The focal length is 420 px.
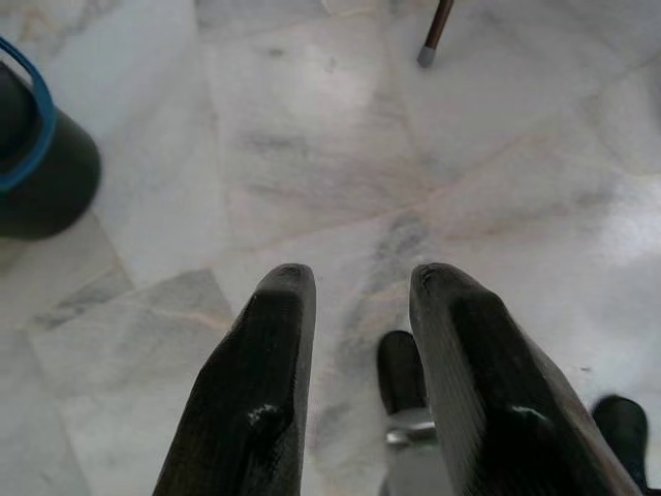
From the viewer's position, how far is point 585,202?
0.635 metres

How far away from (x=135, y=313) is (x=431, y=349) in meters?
0.703

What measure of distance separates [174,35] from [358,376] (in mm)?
713

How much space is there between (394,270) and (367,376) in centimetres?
16.4

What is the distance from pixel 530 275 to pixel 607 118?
0.293 meters

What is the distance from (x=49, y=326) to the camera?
72.5 centimetres

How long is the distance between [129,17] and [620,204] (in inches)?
37.03

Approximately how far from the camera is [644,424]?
22.05 inches

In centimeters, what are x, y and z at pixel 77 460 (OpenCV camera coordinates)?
(-40.2, 33.6, 65.8)

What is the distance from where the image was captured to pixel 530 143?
66.6cm

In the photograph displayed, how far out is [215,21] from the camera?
79.4 centimetres

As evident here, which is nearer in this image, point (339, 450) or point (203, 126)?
point (339, 450)

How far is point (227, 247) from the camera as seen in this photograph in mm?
685

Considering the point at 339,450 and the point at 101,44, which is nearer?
the point at 339,450

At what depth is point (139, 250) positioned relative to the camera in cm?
71.5

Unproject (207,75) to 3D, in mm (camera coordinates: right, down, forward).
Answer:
(-232, -316, 769)

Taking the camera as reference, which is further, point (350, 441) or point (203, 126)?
point (203, 126)

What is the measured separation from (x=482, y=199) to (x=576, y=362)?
0.270m

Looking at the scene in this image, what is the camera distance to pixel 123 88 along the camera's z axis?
2.615 ft

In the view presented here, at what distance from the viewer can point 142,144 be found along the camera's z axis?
76.4 centimetres

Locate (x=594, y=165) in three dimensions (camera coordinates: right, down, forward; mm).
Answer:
(406, -127, 647)
